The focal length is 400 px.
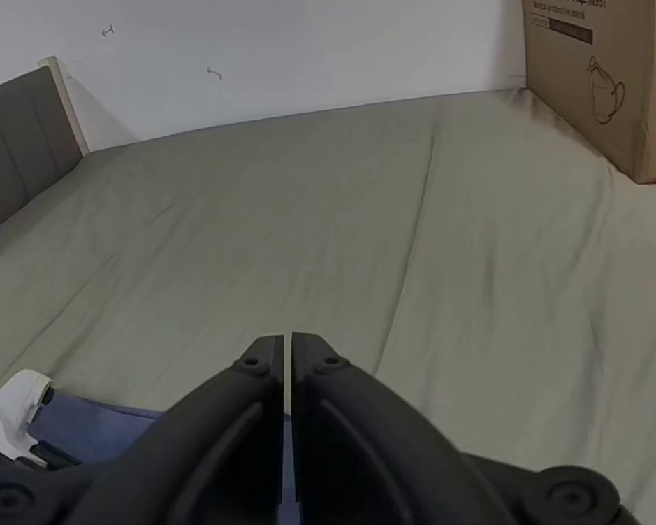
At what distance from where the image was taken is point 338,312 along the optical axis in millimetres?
466

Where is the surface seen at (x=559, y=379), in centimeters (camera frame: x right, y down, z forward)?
(22.3, 12.3, 34.1)

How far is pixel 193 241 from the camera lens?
0.635 meters

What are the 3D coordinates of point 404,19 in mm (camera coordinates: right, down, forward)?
(228, -653, 937)

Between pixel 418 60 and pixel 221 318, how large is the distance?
2.991ft

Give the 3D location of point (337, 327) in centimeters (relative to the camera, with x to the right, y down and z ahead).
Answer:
(1.2, 7.4, 44.8)

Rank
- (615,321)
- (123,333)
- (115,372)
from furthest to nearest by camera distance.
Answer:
(123,333) > (115,372) > (615,321)

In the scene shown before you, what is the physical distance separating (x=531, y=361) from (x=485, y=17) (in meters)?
0.971

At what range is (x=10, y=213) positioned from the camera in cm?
89.9

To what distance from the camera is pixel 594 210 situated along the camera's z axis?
1.701ft

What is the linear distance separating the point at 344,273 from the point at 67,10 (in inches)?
50.31

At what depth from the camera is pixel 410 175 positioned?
2.288 ft

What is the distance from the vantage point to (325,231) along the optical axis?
23.59 inches

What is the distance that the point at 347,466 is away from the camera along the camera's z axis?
0.078m

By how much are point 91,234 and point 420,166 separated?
2.190 feet

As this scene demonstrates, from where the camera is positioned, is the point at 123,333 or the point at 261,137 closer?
the point at 123,333

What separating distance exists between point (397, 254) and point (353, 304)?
104mm

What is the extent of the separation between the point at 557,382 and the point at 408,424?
1.137ft

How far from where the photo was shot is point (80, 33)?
98.5 centimetres

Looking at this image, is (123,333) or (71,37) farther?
(71,37)

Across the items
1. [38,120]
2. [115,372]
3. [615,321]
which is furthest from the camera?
[38,120]

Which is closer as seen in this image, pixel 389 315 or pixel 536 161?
pixel 389 315

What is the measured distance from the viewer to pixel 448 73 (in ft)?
3.359
